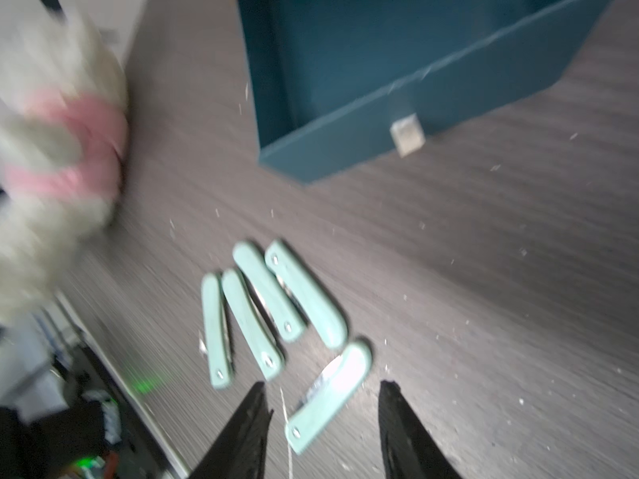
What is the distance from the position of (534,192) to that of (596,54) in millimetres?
81

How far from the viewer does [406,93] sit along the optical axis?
137 millimetres

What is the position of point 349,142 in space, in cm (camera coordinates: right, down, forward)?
(2.0, -5.9, 17.6)

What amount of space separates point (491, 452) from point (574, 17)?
0.217 meters

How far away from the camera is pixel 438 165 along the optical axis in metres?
0.188

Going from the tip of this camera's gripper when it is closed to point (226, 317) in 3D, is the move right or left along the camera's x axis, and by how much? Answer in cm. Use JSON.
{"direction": "left", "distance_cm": 9.6}

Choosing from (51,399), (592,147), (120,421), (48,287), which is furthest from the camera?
(51,399)

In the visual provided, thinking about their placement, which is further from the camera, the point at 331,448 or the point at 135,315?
the point at 135,315

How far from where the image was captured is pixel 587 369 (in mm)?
142

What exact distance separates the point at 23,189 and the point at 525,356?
44.4 cm

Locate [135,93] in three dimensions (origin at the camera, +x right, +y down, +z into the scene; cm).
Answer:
(-25.0, -18.7, 38.0)

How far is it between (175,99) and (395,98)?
309mm

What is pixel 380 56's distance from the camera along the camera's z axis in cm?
21.2

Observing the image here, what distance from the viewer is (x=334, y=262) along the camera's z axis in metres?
0.221

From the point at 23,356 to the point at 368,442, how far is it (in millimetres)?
586

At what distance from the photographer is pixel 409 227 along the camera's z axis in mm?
194

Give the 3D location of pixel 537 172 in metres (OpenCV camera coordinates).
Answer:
(0.136, -0.039, 0.161)

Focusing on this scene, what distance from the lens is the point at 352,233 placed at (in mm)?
215

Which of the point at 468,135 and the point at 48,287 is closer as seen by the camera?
the point at 468,135

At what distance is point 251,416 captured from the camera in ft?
0.241

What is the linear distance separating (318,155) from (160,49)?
0.327m

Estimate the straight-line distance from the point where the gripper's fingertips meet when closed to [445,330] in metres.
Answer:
0.116

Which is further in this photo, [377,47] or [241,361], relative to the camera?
[241,361]

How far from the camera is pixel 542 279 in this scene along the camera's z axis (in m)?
0.155

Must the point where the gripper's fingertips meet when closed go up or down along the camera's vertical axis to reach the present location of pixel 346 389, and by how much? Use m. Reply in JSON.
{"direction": "down", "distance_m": 0.053}

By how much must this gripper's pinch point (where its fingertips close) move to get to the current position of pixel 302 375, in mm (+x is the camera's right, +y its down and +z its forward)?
(-18, 56, 133)

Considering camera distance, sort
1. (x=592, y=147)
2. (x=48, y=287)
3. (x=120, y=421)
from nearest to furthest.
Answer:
(x=592, y=147) → (x=48, y=287) → (x=120, y=421)
